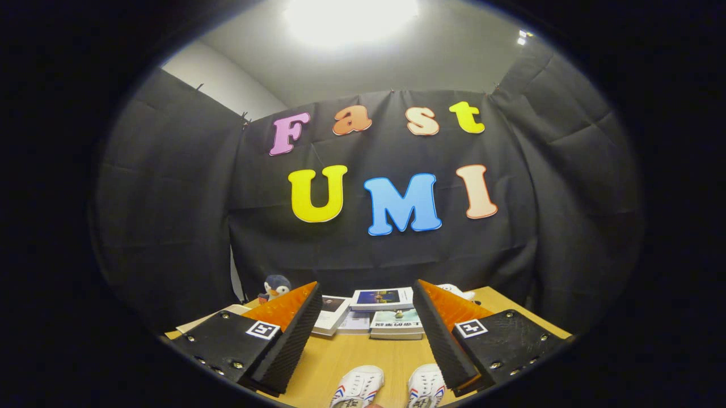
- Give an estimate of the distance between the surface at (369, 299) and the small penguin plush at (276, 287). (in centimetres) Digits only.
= 34.6
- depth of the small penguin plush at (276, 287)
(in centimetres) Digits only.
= 56.4
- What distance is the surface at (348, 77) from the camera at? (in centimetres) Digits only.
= 171.0
